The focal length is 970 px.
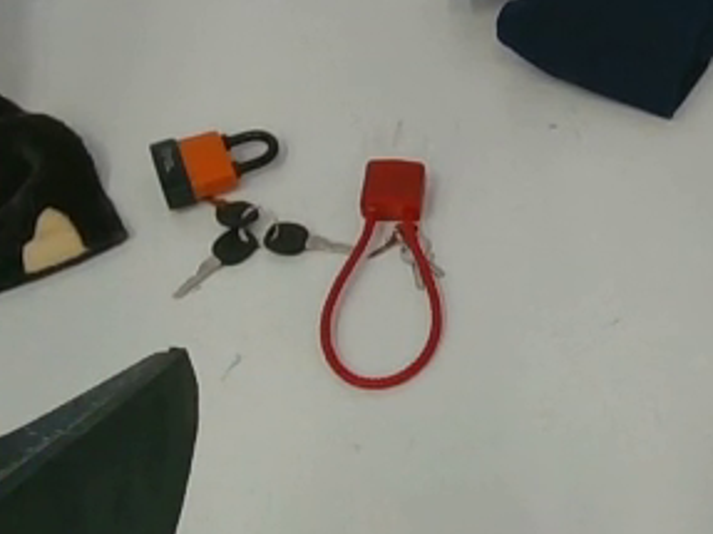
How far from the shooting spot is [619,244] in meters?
0.508

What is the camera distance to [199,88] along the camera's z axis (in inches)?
25.40

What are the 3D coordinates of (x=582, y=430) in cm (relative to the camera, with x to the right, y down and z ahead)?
(10.6, 7.7, 44.5)

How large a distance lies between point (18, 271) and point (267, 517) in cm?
21.3

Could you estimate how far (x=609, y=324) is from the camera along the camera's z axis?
47.8 cm

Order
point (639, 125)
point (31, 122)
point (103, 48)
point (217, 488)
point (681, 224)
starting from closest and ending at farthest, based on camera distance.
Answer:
point (217, 488) → point (681, 224) → point (639, 125) → point (31, 122) → point (103, 48)

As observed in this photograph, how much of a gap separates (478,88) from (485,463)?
25.7 cm

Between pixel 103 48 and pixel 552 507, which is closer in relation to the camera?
pixel 552 507

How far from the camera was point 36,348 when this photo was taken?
53.4 centimetres

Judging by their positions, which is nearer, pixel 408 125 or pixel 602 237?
pixel 602 237

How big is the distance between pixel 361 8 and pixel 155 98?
0.496 ft

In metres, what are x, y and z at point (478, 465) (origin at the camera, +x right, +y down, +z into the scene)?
(0.057, 0.091, 0.443)

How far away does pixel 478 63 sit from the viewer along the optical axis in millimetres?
616

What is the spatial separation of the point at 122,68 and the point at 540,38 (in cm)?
28.3

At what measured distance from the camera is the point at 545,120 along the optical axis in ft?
1.884

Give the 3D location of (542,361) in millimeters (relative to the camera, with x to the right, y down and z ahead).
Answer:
(92, 46, 472)

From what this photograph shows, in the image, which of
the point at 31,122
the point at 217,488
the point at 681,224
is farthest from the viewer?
the point at 31,122

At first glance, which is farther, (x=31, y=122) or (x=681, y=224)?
(x=31, y=122)

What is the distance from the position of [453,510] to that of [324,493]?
0.199 ft

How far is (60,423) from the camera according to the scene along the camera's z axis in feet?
0.376

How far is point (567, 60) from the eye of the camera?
1.869 ft

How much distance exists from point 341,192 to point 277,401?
0.139m

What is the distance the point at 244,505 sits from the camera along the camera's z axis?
45.4 cm
